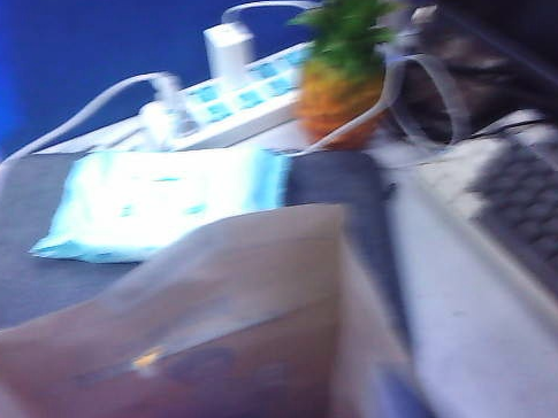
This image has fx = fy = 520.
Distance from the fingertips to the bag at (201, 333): 14.6cm.
